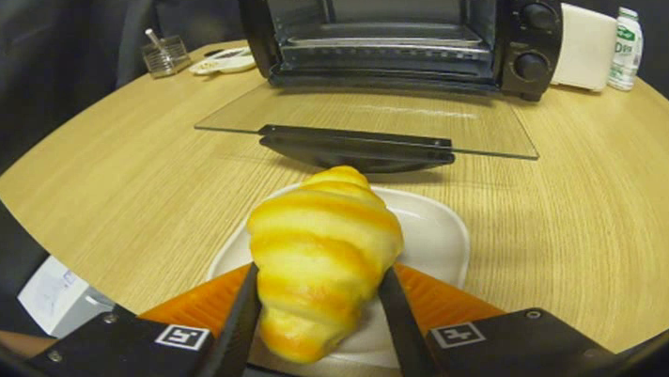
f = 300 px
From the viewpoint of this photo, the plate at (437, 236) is 0.19 m away.
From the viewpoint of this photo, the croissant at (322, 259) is 0.12 m away.
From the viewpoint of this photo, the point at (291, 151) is 0.26 m away.
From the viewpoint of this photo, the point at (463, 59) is 0.31 m away.
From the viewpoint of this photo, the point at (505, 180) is 0.23 m away.
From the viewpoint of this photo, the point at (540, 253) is 0.17 m away.
